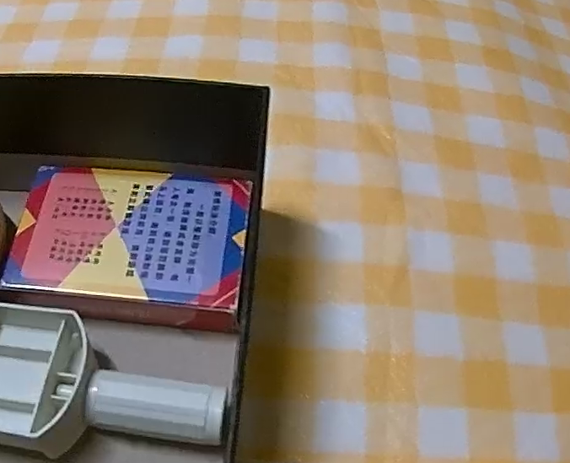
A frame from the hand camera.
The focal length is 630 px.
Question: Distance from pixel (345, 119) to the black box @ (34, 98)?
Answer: 145 millimetres.

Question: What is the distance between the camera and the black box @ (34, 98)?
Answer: 220 millimetres.

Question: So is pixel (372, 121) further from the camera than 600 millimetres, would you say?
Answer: No.

